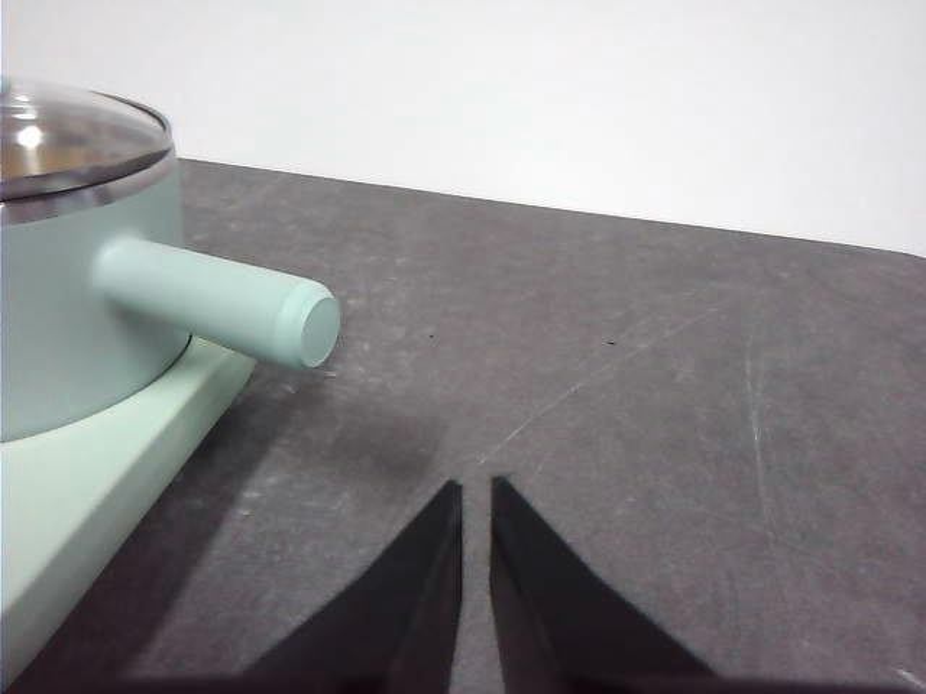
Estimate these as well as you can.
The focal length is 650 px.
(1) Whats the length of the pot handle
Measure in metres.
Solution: approx. 0.088 m
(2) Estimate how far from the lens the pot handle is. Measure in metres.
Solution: approx. 0.216 m
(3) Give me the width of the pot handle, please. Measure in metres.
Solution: approx. 0.028 m
